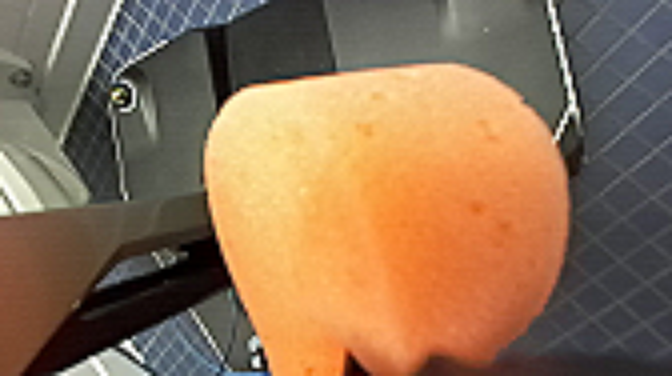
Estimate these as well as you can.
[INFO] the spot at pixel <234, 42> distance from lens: 543 mm
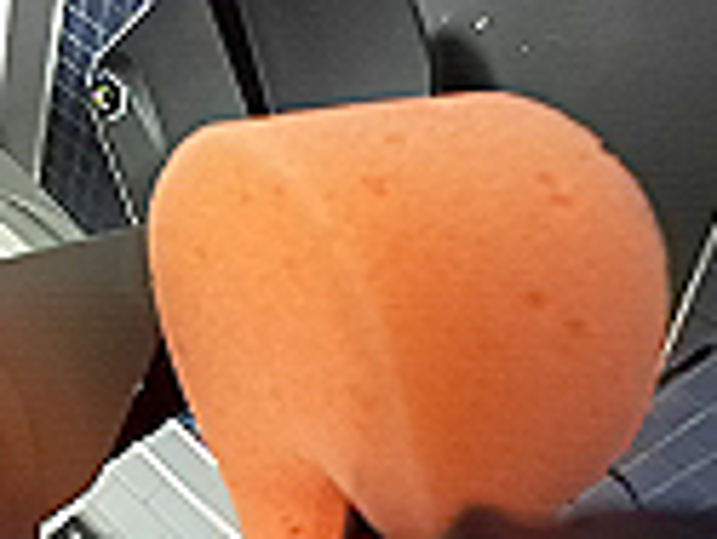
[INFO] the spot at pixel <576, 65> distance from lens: 361 mm
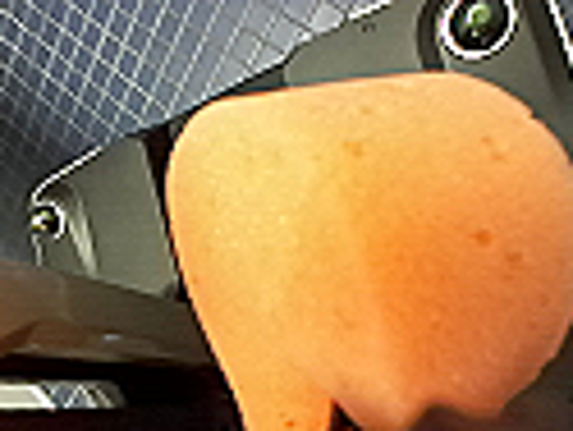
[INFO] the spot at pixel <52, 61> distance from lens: 862 mm
